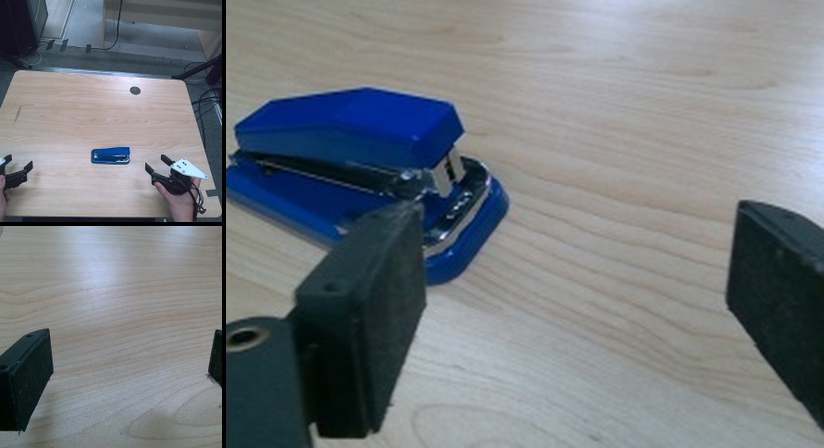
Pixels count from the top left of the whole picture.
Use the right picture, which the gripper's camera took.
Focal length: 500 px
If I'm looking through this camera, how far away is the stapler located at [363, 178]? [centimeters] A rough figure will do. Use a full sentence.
Along the camera's viewing axis, the stapler located at [363, 178] is 19 cm out.
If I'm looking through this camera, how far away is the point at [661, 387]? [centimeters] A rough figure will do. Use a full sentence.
Along the camera's viewing axis, the point at [661, 387] is 15 cm out.
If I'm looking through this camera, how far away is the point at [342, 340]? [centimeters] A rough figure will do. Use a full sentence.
Along the camera's viewing axis, the point at [342, 340] is 7 cm out.
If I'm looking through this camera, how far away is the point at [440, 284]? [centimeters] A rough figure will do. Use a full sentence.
Along the camera's viewing axis, the point at [440, 284] is 19 cm out.
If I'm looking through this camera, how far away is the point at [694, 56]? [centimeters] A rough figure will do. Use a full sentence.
Along the camera's viewing axis, the point at [694, 56] is 28 cm out.
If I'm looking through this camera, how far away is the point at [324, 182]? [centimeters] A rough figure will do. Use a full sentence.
Along the camera's viewing axis, the point at [324, 182] is 21 cm out.
